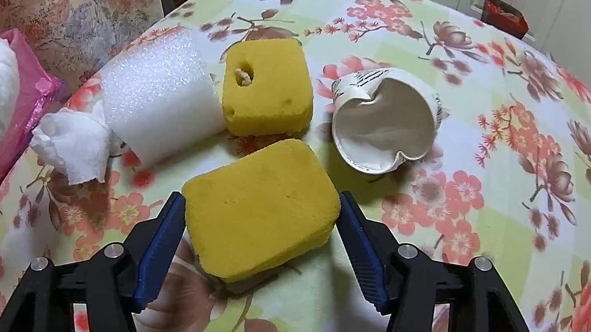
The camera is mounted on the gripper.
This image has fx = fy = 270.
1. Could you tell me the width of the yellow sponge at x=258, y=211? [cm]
The width across the yellow sponge at x=258, y=211 works out to 6.7 centimeters.
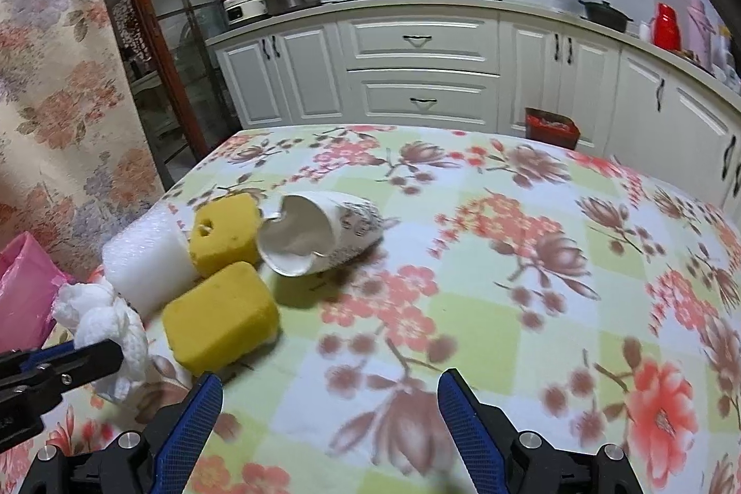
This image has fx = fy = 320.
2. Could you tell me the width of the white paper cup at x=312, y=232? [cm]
The width across the white paper cup at x=312, y=232 works out to 4.8 centimeters.
